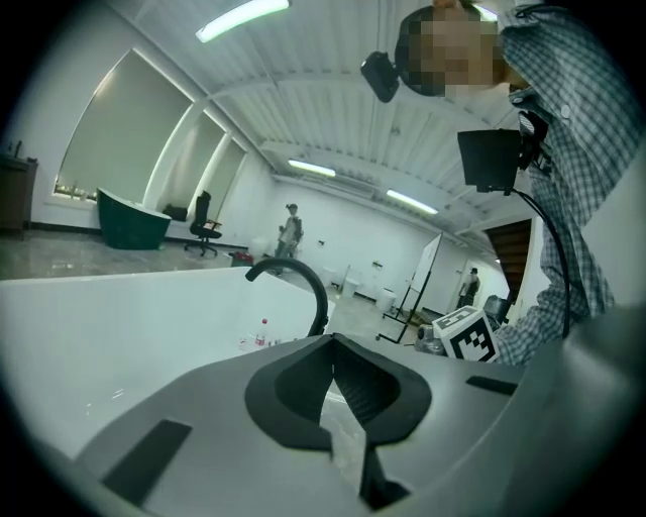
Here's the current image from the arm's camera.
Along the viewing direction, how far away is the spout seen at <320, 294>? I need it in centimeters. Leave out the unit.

32.7

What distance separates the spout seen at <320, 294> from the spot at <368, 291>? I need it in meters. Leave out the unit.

4.742

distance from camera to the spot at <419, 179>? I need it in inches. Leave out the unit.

113.2

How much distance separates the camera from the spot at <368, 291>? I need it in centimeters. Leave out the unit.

475.5

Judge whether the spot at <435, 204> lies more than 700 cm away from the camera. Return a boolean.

false

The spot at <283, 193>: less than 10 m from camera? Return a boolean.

true

